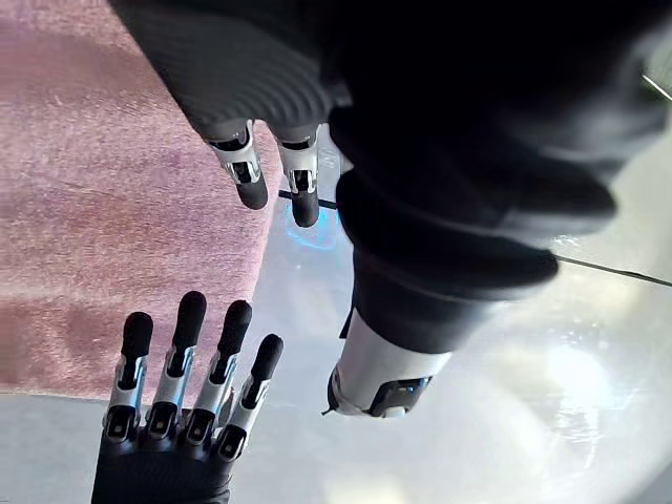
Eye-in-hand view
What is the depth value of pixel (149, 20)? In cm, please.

4.9

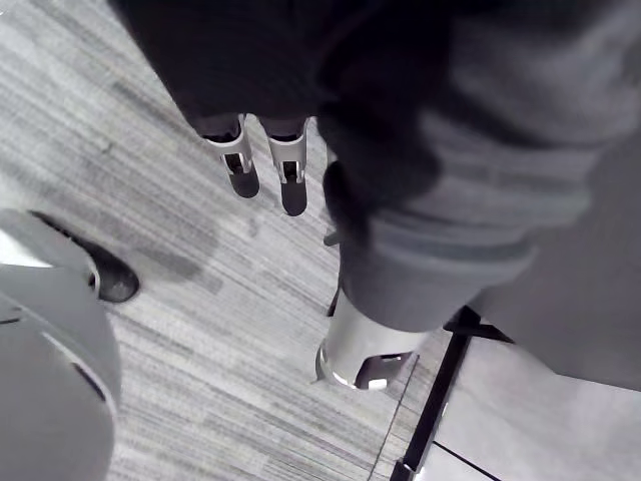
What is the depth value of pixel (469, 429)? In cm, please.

60.5

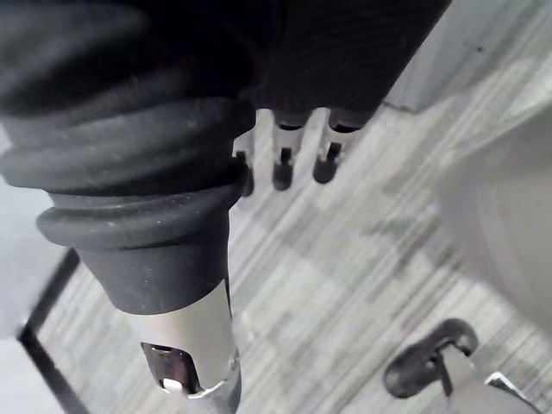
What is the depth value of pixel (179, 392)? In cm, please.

7.6

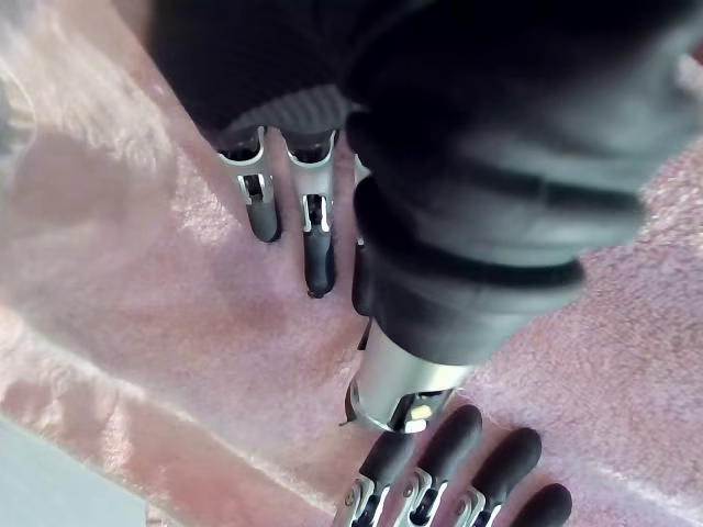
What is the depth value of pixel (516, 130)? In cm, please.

4.6

